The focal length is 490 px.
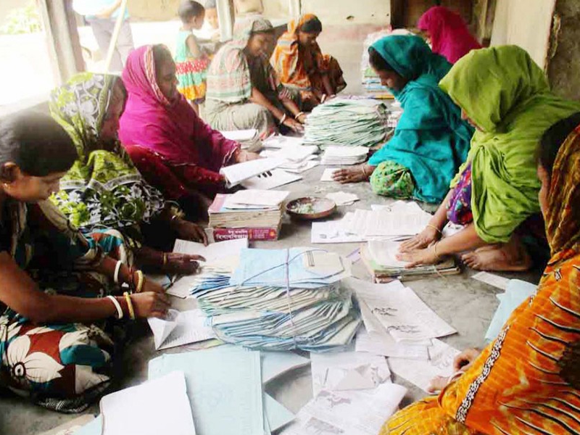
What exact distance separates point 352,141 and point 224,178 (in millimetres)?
1136

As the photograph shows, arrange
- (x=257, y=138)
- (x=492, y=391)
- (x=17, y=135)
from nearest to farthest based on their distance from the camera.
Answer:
1. (x=492, y=391)
2. (x=17, y=135)
3. (x=257, y=138)

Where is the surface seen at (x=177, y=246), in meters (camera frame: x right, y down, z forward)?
(-0.52, 0.13, 2.24)

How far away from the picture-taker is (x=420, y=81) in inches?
104

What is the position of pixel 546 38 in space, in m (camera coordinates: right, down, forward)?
(1.18, -0.82, 2.22)

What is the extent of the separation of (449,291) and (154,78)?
6.07ft

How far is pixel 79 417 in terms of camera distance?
1.40m

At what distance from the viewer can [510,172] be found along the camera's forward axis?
1810 mm

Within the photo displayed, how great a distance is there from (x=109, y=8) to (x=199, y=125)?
2211 millimetres

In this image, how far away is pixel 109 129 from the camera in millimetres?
2089

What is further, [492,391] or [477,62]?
[477,62]

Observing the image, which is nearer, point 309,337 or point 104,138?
point 309,337

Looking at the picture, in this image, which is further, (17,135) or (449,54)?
(449,54)

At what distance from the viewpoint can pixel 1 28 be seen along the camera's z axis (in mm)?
3659

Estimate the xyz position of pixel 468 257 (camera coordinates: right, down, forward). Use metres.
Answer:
(0.74, 0.16, 2.02)

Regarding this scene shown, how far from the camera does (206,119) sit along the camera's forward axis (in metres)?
4.27

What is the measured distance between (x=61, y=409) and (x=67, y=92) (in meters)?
1.27

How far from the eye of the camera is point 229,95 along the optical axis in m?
4.10

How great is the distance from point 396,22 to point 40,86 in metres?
5.66

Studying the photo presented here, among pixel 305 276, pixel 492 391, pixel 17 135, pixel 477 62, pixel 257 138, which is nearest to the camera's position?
pixel 492 391

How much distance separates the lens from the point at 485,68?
6.06 ft

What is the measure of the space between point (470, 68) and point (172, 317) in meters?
1.45

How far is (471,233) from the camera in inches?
76.7
